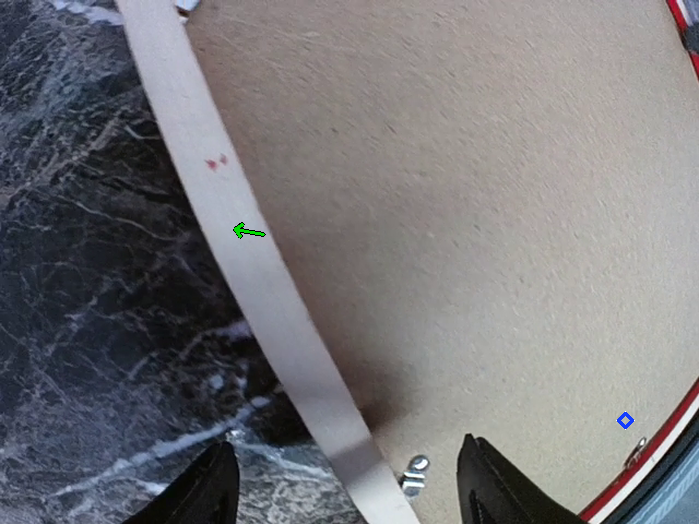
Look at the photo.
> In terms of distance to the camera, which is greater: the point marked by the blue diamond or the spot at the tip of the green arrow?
point marked by the blue diamond
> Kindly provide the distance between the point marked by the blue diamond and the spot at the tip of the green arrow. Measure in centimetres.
20.7
